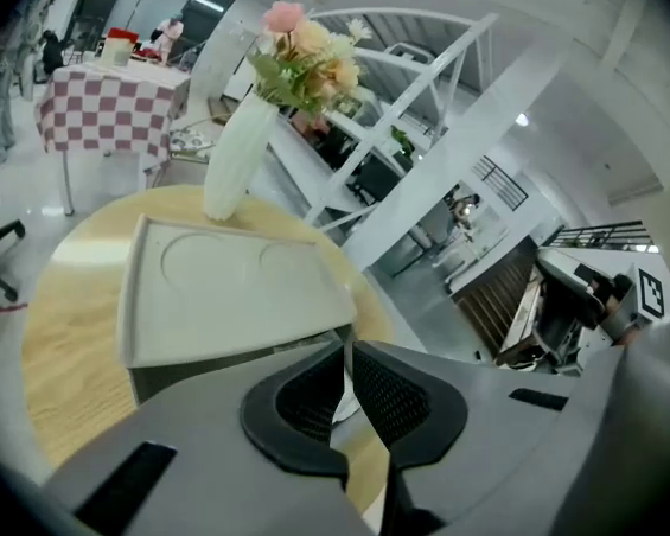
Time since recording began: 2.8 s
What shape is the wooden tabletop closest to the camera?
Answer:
The wooden tabletop is round.
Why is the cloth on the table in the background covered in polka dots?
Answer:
The cloth actually has a checkered pattern, not polka dots.
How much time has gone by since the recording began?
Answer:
2.8 seconds
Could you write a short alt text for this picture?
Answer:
A gripper reaches toward a table with a pale tray and flowers in a bright indoor space.
The vase at pixel (234, 160) vs the spot at pixel (227, 288), which is nearer the lens?
Answer:
the spot at pixel (227, 288)
